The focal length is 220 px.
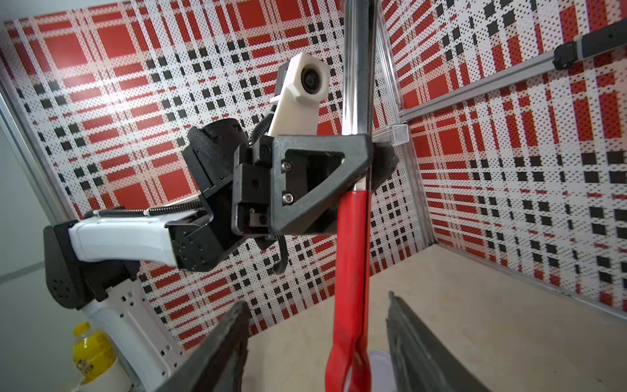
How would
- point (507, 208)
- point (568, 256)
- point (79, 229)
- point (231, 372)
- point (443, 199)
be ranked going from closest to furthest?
point (231, 372) → point (79, 229) → point (568, 256) → point (507, 208) → point (443, 199)

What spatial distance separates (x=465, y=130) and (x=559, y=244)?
12.51 inches

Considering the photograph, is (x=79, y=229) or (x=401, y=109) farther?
(x=401, y=109)

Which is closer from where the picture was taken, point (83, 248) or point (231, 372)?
point (231, 372)

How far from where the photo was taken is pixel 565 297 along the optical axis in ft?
1.51

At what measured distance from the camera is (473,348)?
1.394 ft

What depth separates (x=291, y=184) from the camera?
0.15 metres

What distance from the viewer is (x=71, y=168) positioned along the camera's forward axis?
575 mm

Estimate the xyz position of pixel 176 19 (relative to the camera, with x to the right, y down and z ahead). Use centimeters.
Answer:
(-39.2, -44.7, 60.7)

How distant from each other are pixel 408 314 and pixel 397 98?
807mm

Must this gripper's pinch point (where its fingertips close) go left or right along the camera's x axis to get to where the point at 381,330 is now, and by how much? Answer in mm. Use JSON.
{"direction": "right", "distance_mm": 156}

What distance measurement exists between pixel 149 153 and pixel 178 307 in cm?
43.4

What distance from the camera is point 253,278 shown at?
712 millimetres

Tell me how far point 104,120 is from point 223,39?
0.38 meters

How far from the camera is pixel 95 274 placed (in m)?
0.33

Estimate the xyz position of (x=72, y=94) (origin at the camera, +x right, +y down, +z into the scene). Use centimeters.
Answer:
(-63.0, -23.2, 56.4)

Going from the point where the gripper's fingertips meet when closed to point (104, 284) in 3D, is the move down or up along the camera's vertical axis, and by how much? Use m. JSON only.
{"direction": "down", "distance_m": 0.083}

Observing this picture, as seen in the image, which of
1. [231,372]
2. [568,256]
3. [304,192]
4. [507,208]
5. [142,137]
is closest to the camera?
[231,372]

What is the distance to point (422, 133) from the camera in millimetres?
734

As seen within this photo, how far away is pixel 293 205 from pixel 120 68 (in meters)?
0.75

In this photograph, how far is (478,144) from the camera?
22.53 inches

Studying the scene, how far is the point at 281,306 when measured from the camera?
741 mm

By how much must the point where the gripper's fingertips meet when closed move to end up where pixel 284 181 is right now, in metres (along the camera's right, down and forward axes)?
(-0.021, -0.057, 0.056)

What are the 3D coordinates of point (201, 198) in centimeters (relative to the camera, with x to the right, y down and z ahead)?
(-12.9, 0.7, 24.4)

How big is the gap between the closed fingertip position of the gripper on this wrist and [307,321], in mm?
628

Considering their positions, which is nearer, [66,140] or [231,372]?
[231,372]

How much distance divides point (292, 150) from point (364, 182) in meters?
0.06
